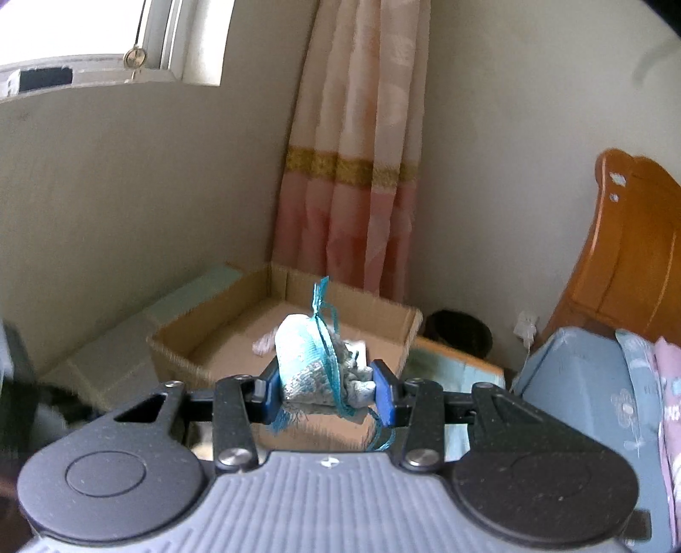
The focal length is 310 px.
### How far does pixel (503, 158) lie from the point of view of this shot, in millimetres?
877 millimetres

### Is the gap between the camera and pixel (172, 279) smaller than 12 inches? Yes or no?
no

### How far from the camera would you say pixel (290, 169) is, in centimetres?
75.7 centimetres

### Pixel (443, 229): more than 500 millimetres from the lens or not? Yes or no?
yes

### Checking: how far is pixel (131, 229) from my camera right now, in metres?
0.421 metres

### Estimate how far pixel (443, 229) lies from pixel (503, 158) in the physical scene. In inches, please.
13.5 inches

